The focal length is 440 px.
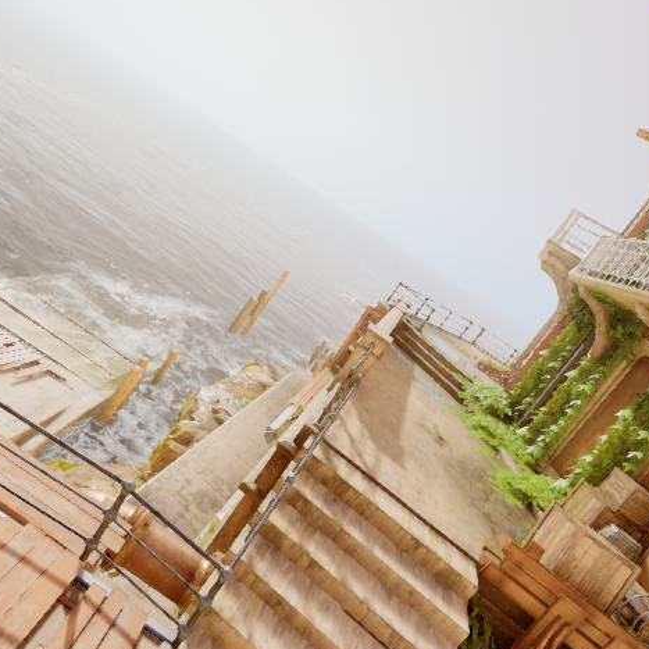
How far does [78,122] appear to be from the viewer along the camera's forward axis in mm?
61183

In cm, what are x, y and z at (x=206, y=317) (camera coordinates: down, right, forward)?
(-59, -798, 2974)

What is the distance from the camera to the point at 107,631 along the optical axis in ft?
13.3

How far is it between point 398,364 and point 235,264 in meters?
35.4

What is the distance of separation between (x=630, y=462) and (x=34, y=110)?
66442mm

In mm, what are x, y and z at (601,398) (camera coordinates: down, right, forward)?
(1653, 6432, 10795)

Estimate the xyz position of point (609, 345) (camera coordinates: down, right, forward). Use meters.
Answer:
(0.44, 6.77, 10.90)

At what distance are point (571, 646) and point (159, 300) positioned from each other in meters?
24.8

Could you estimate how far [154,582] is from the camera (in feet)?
16.4

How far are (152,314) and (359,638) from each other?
861 inches

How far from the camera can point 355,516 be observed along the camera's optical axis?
5963 mm

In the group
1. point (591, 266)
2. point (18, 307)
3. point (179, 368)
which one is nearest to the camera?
point (591, 266)

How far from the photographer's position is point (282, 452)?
6.53 m

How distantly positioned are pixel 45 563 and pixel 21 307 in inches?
649

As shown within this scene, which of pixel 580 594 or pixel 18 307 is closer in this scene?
pixel 580 594

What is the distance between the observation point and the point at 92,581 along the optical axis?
13.9 ft

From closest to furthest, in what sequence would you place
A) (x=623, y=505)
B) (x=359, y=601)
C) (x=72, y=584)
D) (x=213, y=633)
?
(x=72, y=584) → (x=213, y=633) → (x=359, y=601) → (x=623, y=505)

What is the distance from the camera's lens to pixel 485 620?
6.04 m

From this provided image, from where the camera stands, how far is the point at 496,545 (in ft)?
22.8

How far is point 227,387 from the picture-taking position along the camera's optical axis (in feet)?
62.0

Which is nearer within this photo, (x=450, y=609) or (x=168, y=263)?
(x=450, y=609)

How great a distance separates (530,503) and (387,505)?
4.46 metres

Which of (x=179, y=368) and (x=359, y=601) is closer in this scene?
(x=359, y=601)
